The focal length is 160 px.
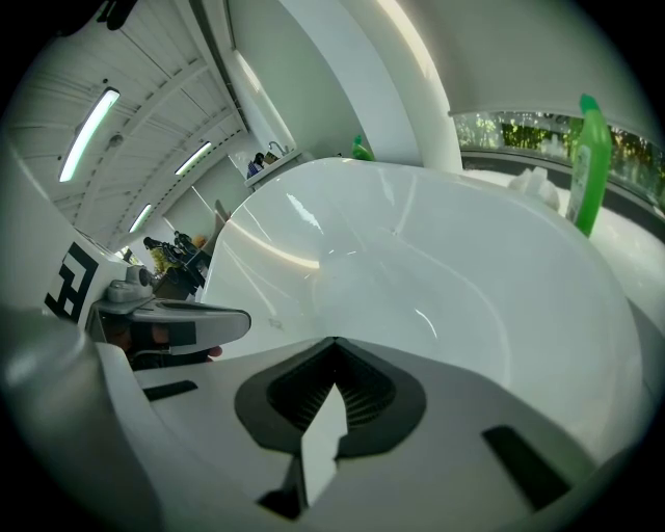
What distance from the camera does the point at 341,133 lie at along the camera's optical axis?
76.8 centimetres

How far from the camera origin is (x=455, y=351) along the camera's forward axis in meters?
0.302

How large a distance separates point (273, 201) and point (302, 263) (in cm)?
39.8

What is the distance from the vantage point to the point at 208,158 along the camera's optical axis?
3.233m

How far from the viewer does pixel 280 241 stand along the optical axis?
0.845 meters

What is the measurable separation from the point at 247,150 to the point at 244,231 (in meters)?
4.459

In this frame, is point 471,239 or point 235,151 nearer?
point 471,239

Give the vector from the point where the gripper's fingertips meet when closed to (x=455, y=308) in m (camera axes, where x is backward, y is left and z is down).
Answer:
(-0.210, -0.299, 0.057)

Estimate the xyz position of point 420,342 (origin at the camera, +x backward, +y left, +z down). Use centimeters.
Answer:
(-39.5, -25.0, 23.3)

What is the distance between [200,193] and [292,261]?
502.0 cm

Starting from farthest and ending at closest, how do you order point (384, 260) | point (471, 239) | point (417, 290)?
point (384, 260)
point (417, 290)
point (471, 239)

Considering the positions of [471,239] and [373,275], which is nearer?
[471,239]

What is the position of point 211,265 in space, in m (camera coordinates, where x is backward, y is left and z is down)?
(-0.444, 0.407, 0.010)

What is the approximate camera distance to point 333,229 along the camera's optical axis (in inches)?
32.88

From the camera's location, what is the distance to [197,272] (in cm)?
61.5

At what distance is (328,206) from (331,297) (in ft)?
1.534

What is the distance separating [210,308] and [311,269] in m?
0.767

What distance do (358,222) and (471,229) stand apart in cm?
48.9

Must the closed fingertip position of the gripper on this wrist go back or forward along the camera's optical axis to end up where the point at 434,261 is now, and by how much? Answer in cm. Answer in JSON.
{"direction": "forward", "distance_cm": 24.9}

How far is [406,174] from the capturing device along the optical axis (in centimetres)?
31.3

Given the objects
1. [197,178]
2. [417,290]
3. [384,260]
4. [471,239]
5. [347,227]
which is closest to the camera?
[471,239]

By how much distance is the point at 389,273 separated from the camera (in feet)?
1.916

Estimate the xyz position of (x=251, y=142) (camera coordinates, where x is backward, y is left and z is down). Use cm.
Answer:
(-342.3, 227.1, -330.4)

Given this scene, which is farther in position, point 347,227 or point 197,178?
point 197,178

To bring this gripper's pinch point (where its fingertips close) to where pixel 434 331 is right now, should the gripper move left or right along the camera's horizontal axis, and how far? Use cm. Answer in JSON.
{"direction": "right", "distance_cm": 28.9}

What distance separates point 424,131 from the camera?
0.289m

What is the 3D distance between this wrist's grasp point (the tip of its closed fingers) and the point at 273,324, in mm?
452
